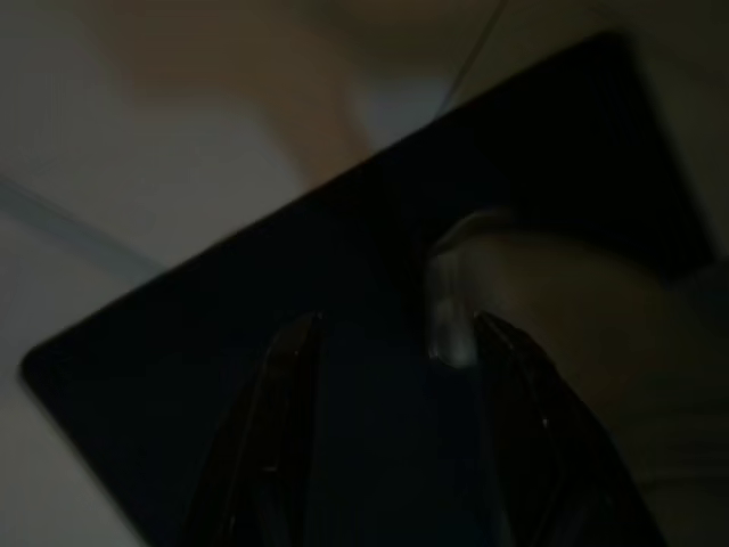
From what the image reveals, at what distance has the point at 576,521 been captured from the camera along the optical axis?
0.212ft

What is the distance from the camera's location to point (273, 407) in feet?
0.236

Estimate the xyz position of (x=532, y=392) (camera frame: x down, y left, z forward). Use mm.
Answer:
(20, -28, 76)

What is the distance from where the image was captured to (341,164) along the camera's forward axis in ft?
0.703

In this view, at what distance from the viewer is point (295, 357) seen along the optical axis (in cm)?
8.2

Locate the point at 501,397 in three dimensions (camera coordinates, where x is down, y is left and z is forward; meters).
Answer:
(0.024, -0.027, 0.090)

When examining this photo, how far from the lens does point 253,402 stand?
73mm

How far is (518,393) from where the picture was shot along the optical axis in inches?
3.18

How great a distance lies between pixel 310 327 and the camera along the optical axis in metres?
0.094

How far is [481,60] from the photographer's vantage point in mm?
208

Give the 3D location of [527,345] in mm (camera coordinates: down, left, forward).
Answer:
(14, -31, 87)

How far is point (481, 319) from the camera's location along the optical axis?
10.4cm
